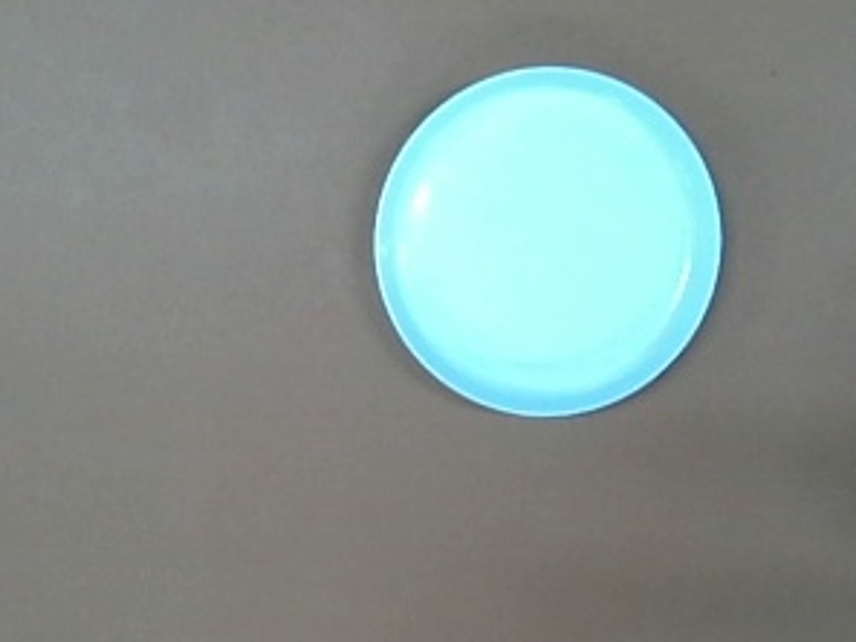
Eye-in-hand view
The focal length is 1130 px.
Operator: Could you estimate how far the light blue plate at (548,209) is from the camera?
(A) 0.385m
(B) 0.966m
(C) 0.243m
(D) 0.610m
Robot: D
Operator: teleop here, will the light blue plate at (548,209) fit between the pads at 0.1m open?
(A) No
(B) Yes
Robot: A
